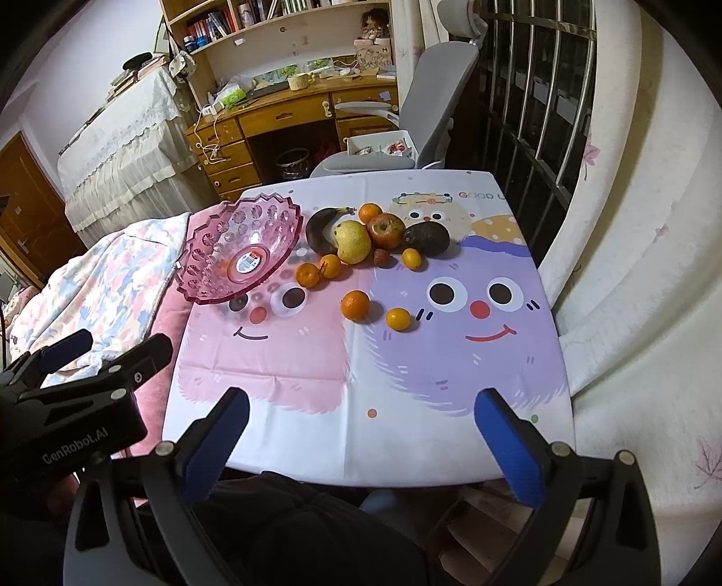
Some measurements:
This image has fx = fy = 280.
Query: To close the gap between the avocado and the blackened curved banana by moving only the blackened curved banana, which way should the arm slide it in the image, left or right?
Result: right
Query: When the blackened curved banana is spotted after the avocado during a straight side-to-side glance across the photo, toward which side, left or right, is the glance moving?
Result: left
